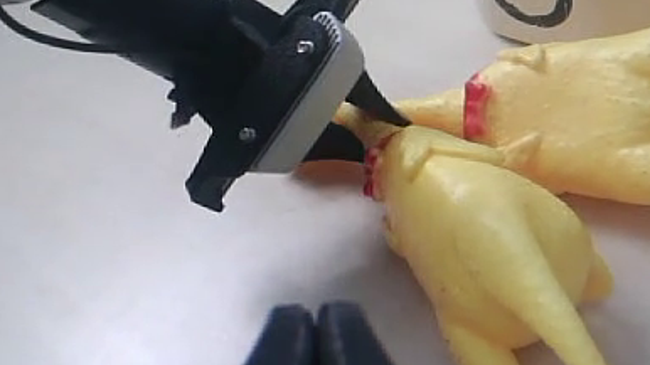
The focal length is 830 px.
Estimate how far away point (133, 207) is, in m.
0.566
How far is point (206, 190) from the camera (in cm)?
39.0
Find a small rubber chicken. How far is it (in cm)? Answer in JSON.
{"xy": [605, 118], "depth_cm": 42.5}
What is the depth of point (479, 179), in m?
0.377
